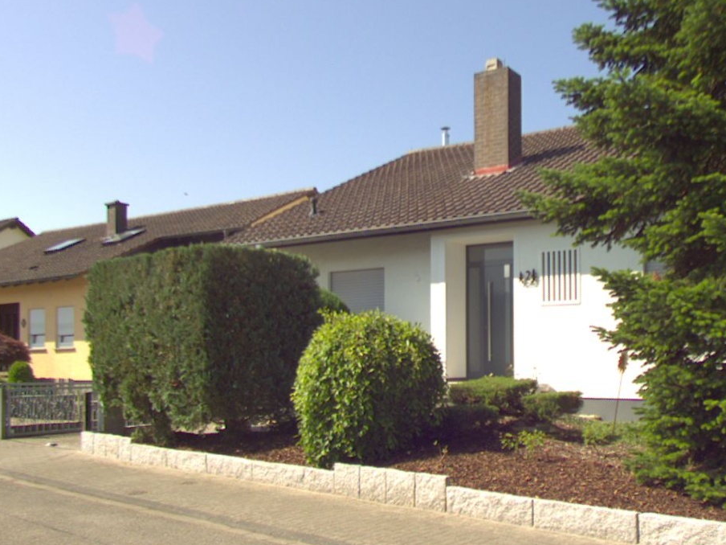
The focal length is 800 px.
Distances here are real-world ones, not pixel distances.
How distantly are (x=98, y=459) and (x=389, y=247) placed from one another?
660 centimetres

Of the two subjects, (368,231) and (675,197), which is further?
(368,231)

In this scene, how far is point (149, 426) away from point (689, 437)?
817 cm

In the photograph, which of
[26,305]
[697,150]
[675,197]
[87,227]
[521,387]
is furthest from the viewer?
[87,227]

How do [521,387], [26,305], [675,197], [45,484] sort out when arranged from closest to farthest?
[675,197]
[45,484]
[521,387]
[26,305]

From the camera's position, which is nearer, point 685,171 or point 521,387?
point 685,171

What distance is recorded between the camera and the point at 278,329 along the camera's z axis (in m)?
11.5

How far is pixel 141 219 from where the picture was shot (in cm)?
3290

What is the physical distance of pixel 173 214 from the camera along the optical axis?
1240 inches

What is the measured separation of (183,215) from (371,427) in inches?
894

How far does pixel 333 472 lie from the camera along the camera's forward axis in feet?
28.4

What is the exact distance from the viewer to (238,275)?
11176 millimetres

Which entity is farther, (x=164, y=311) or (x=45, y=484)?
(x=164, y=311)

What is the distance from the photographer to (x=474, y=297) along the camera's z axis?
14.7 metres

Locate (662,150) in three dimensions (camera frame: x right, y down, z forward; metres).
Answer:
(2.59, -1.02, 6.87)

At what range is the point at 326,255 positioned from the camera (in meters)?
16.8

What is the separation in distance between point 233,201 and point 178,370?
1944 cm

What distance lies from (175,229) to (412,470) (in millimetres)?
20520

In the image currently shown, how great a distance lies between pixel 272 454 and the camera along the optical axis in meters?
10.1

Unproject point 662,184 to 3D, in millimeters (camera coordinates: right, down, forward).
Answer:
(2657, -761, 7040)

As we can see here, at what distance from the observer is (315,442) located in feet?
31.0

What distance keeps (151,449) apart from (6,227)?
3761cm

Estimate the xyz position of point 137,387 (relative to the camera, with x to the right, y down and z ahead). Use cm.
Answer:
(-325, 164, 1177)
